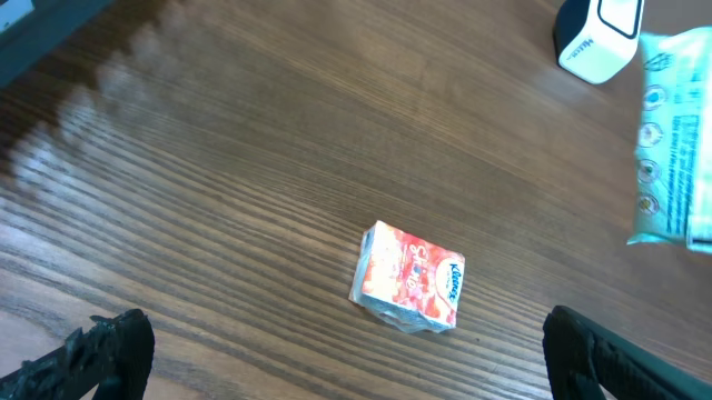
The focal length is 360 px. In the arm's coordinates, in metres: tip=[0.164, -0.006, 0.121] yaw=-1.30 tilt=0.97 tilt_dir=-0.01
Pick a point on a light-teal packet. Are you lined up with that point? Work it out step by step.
Light-teal packet: pixel (673, 150)
Where the gripper would land, going straight down: (264, 355)
Offset right in the picture ≈ 0.163 m
Offset up in the picture ≈ 0.090 m
Picture right, in the arm's axes = (cos(yaw), sin(yaw)) = (cos(-1.30), sin(-1.30)) = (0.267, -0.964)
Picture up, in the arm's axes = (-sin(yaw), cos(yaw)) = (0.964, 0.267)
Move = offset right × picture right + offset up × picture up = 0.163 × (0.267, -0.964) + 0.090 × (0.964, 0.267) = (0.130, -0.133) m
Goal = tip + move = (0.164, -0.006) + (0.130, -0.133) = (0.294, -0.139) m
Length of the move = √(0.130² + (-0.133)²) = 0.186 m
Lined up (within 0.02 m)? 0.186 ≥ 0.02, so no
